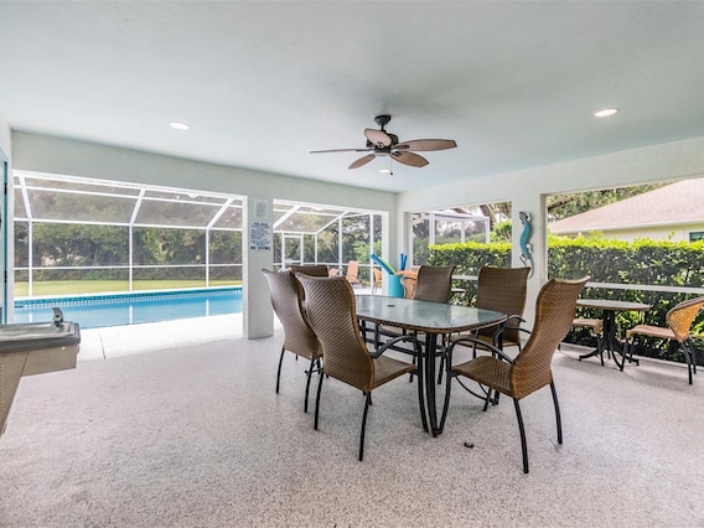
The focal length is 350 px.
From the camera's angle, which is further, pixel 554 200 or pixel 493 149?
pixel 554 200

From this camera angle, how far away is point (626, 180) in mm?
3925

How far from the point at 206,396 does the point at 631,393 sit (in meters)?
3.54

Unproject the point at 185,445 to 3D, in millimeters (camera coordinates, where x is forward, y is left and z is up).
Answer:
(2114, 1005, -1095)

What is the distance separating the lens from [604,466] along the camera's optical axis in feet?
6.09

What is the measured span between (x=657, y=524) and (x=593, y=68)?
2.51 metres

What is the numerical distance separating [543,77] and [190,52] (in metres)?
2.29

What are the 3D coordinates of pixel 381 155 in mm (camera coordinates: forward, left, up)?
(3013, -256, 946)

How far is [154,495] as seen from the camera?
1.68 m

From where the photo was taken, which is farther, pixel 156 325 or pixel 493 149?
pixel 156 325

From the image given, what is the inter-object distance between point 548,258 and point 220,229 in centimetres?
807

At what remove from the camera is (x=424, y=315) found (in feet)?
8.40

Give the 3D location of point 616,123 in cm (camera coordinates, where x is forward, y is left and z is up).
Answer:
(312, -242, 129)

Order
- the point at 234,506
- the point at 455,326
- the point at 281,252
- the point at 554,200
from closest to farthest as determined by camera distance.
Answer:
the point at 234,506, the point at 455,326, the point at 554,200, the point at 281,252

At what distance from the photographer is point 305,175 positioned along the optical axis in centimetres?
521

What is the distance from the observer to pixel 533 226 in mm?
4665

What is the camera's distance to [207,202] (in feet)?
25.7

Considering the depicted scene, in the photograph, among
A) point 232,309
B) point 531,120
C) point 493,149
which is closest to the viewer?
point 531,120

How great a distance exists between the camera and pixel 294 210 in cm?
842

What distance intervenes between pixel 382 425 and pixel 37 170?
4.20 meters

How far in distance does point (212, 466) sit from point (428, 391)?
132cm

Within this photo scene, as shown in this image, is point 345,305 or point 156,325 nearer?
point 345,305

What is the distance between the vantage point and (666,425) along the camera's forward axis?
230 centimetres
